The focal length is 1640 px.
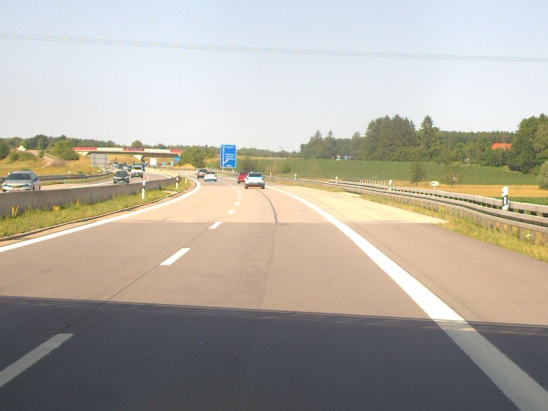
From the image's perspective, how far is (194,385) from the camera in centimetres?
1187

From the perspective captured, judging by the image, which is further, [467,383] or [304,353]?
[304,353]

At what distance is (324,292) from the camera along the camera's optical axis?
21198 mm

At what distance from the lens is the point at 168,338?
15.2m

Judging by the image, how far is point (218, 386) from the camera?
1179cm

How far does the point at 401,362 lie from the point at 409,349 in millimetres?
974

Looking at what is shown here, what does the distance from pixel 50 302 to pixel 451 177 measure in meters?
57.2

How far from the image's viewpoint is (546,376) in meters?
12.5

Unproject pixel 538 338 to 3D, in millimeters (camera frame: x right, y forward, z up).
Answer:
(2475, 15309, -1231)

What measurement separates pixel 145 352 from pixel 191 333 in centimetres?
166

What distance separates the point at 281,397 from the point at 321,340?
12.5ft

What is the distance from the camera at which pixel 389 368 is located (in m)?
12.9

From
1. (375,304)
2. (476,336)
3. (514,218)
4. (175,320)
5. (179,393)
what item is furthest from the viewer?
(514,218)

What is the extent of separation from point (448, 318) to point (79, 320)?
394 centimetres

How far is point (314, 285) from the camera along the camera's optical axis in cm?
2233

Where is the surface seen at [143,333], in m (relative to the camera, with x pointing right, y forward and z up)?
(-1.24, 15.68, -1.21)

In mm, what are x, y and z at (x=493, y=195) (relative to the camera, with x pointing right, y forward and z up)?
(6495, 48378, 275)

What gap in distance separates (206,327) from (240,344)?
169 centimetres

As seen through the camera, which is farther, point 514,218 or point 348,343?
point 514,218

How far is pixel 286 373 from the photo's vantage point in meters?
12.5

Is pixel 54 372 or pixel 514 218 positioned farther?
pixel 514 218

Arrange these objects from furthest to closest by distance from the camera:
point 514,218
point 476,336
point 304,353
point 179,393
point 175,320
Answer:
point 514,218 > point 175,320 > point 476,336 > point 304,353 > point 179,393

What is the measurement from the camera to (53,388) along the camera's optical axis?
1169cm
